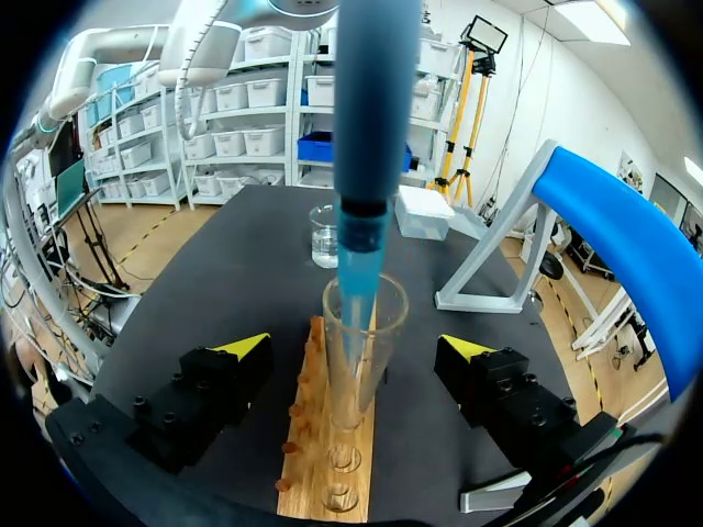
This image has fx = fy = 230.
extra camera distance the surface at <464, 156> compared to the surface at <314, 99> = 2.0 ft
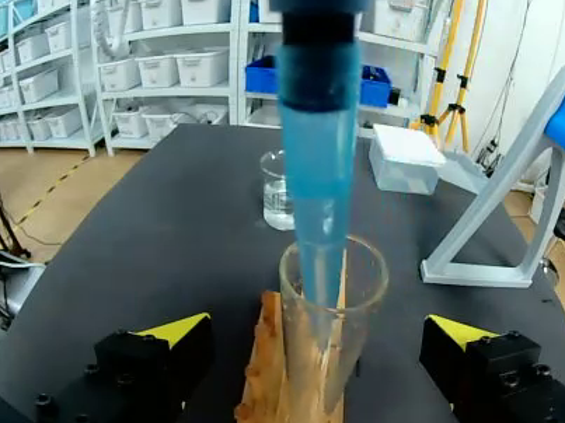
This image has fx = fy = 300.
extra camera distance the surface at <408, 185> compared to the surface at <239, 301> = 0.5 ft
